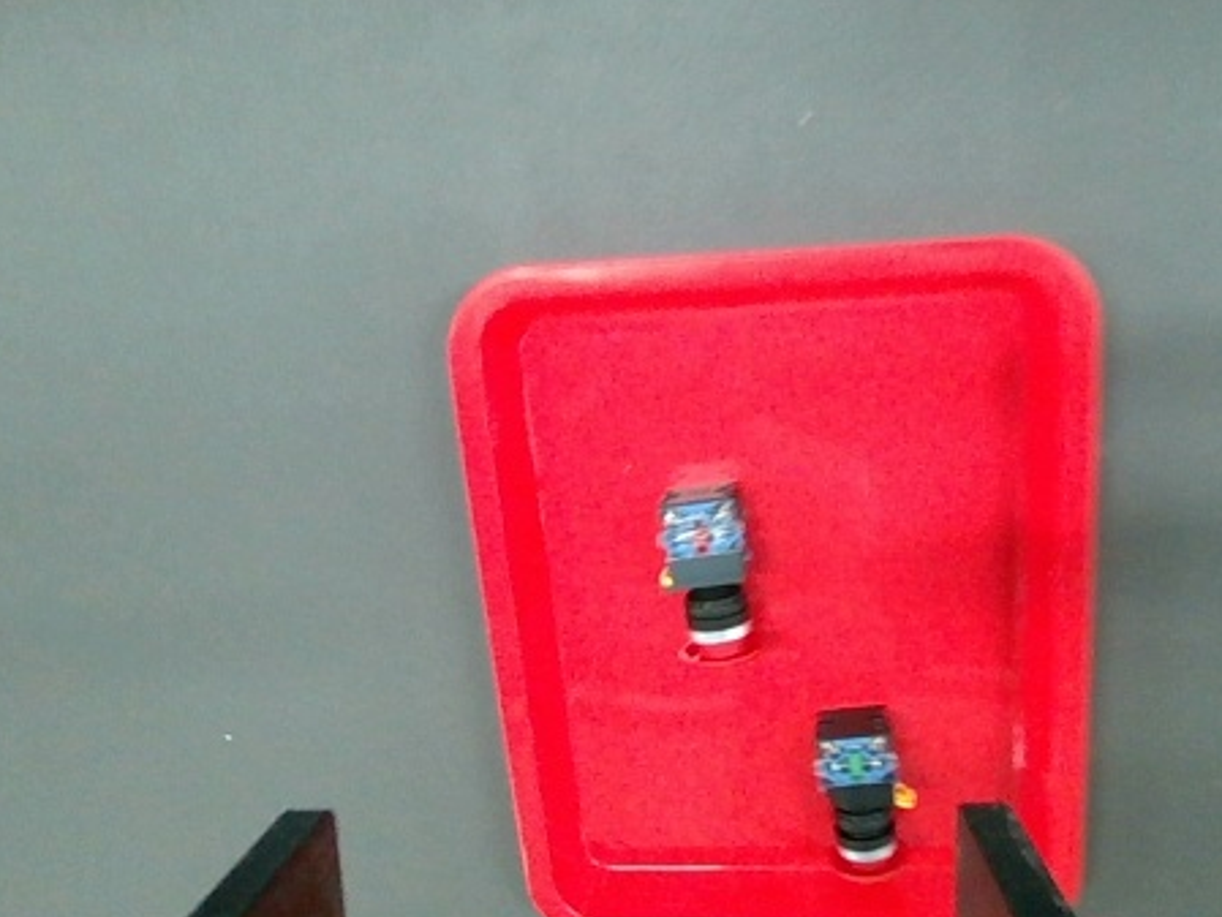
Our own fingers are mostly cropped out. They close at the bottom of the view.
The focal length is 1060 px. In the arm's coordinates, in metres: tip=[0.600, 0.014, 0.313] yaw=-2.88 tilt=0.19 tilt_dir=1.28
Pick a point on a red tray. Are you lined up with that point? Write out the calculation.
Red tray: at (894, 395)
Where the gripper would land: (766, 441)
Error right in the image: about 0.054 m
Error up in the image: about 0.021 m
Image right, in the arm's axes = (cos(yaw), sin(yaw)) = (cos(-2.88), sin(-2.88)) = (-0.966, -0.259)
Image up, in the arm's axes = (-sin(yaw), cos(yaw)) = (0.259, -0.966)
Move = error right * image right + error up * image up = 0.054 * (-0.966, -0.259) + 0.021 * (0.259, -0.966) = (-0.047, -0.034) m
Goal = tip + move = (0.600, 0.014) + (-0.047, -0.034) = (0.553, -0.020) m
Distance to move = sqrt((-0.047)^2 + (-0.034)^2) = 0.058 m
Lined up (within 0.02 m)? 0.058 >= 0.02, so no
